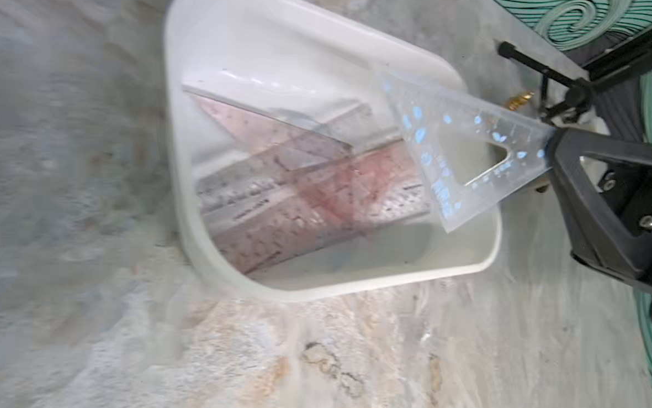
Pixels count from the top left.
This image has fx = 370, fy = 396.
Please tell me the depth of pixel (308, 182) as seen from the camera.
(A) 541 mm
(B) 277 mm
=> B
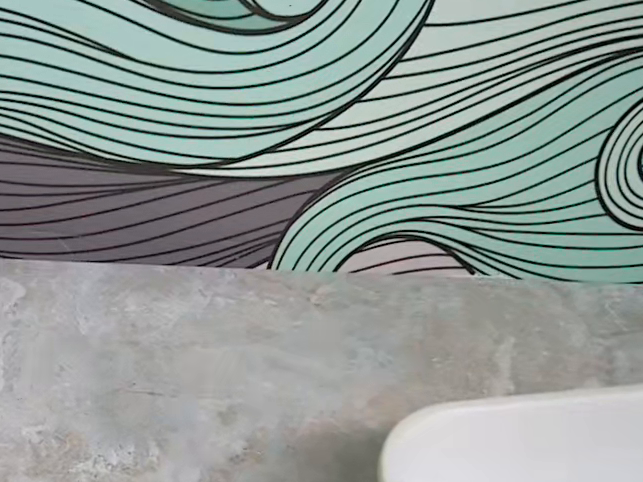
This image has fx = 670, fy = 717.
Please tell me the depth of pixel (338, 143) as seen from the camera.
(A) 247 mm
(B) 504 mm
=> B
